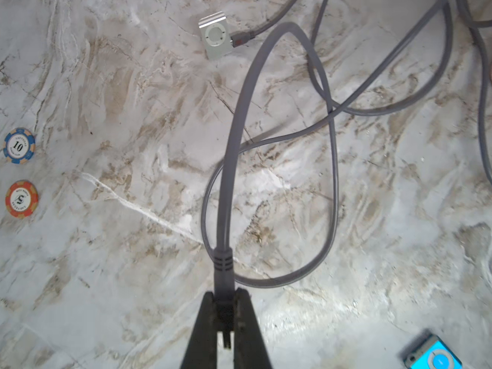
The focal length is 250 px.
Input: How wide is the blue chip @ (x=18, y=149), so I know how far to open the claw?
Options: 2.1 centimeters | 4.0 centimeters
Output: 4.0 centimeters
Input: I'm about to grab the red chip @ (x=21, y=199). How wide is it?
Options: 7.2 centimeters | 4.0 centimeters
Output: 4.0 centimeters
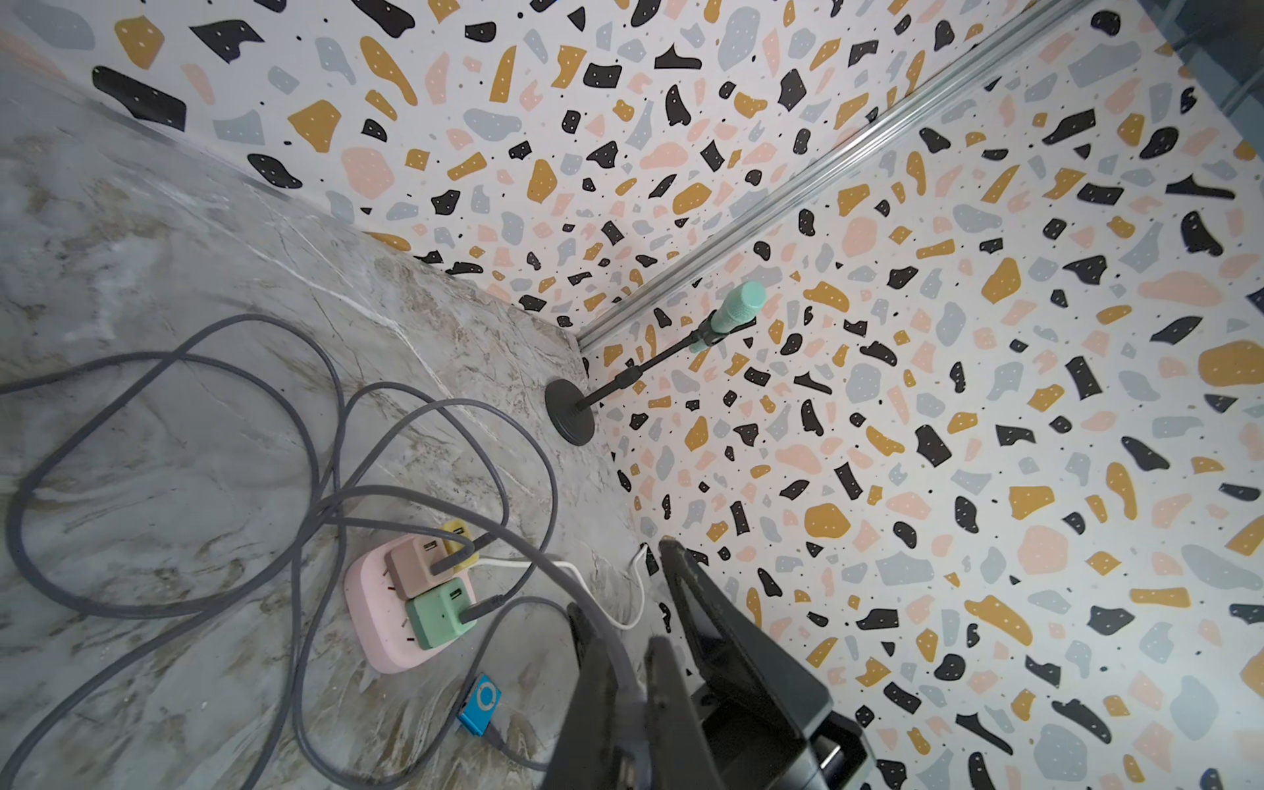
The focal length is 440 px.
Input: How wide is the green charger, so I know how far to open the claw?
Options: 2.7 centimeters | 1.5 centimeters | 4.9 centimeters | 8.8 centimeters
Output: 4.9 centimeters
